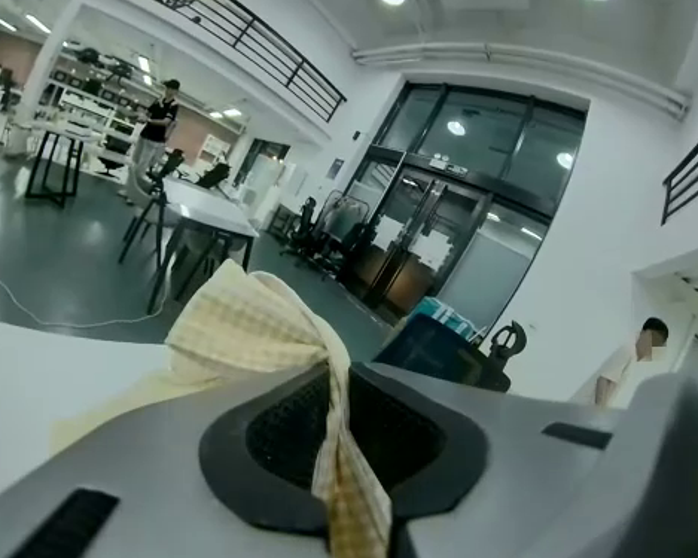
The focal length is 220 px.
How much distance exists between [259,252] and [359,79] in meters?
4.782

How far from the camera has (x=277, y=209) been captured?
4.698 metres

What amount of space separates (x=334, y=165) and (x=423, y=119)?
2.060 m

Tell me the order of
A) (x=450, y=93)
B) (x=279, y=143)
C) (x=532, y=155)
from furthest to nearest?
(x=279, y=143) > (x=450, y=93) > (x=532, y=155)

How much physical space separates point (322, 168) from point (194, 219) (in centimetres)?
395.4

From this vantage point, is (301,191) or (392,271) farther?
(301,191)

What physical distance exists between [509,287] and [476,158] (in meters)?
2.119

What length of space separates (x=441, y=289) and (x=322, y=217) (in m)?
2.496

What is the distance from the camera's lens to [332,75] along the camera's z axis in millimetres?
3871

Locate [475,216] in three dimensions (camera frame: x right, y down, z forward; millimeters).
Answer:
(1886, -890, 3035)

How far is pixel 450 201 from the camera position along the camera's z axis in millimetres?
3292

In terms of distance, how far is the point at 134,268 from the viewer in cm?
144.0

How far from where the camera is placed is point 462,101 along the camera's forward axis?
10.772 feet

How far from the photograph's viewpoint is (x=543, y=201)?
2471 millimetres

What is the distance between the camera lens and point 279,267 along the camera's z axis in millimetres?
3391

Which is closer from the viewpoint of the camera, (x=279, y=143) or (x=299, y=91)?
(x=299, y=91)

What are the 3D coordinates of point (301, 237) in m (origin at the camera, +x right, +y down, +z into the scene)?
(-0.825, -0.718, 3.798)

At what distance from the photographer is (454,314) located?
2.011 m

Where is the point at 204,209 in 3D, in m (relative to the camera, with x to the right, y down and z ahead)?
(-1.062, -0.498, 1.422)

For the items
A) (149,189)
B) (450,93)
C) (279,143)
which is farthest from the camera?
(279,143)

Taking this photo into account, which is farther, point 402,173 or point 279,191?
point 279,191

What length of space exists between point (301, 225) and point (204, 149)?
192.70 inches

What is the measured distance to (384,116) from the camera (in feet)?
13.186
